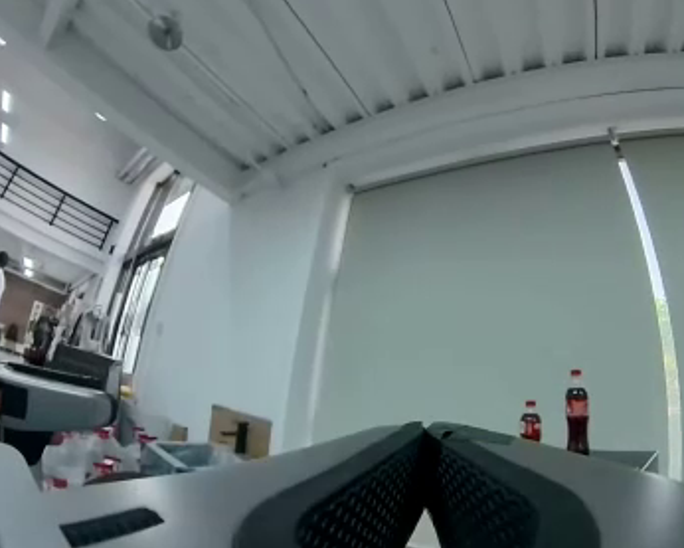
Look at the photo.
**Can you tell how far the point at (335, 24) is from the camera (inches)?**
Roughly 53.4 in.

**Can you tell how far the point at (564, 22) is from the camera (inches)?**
Roughly 37.7 in.

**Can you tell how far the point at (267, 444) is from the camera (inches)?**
Roughly 58.5 in.

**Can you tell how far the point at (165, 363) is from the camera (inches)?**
Roughly 101.3 in.

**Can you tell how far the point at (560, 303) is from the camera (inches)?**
Roughly 41.5 in.

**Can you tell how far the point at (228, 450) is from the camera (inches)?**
Roughly 60.0 in.

